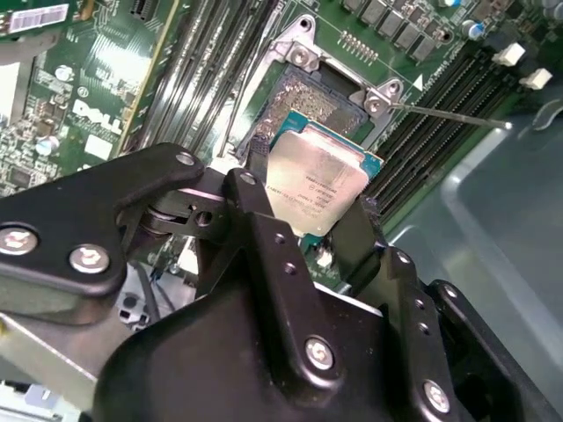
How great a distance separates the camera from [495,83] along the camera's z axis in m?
0.177

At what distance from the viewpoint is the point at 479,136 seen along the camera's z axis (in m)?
0.197

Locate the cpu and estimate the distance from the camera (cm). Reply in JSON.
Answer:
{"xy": [325, 171], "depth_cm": 14.2}

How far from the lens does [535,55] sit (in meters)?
0.169

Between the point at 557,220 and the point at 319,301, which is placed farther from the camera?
the point at 557,220

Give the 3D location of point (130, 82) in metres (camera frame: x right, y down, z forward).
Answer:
(-0.078, -0.066, 0.180)

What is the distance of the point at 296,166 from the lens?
14.1cm

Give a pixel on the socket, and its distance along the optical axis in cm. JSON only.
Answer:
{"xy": [307, 100], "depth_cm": 18.2}

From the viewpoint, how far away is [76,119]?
19.1cm

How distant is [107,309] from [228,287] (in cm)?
2.4

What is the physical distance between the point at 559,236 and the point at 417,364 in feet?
0.372

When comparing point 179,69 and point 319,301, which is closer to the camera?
point 319,301

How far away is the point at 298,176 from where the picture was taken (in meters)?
0.143

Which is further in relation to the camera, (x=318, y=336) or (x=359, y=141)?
(x=359, y=141)

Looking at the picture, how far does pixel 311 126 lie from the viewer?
0.141 m

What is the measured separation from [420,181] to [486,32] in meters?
0.082

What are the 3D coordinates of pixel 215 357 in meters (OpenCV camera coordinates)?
(-0.011, 0.025, 0.060)

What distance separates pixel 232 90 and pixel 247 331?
14.3 centimetres

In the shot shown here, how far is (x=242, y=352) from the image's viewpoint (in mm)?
63
